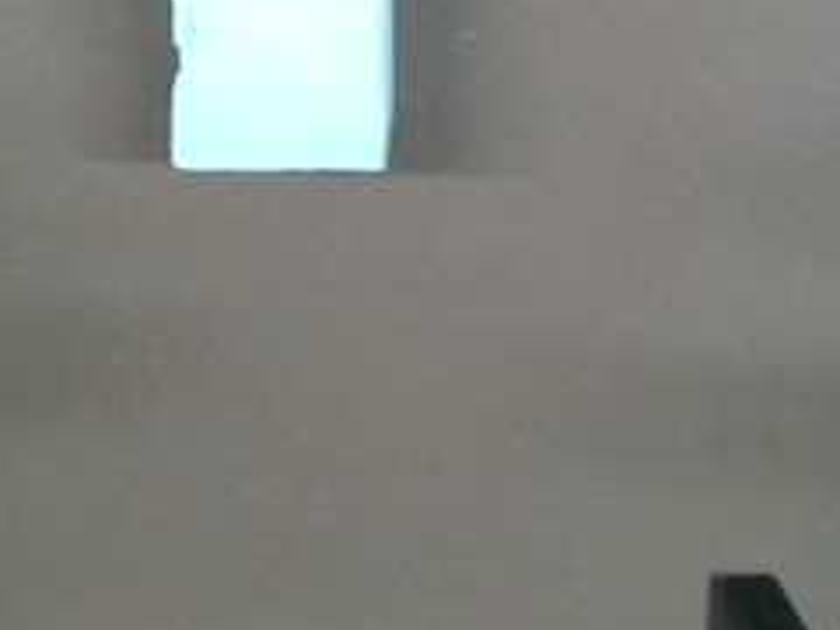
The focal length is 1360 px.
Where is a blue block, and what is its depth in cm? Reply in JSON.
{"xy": [281, 1], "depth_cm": 35.6}
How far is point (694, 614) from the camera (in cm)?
47.9
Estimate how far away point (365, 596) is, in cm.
47.7
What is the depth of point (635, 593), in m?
0.476
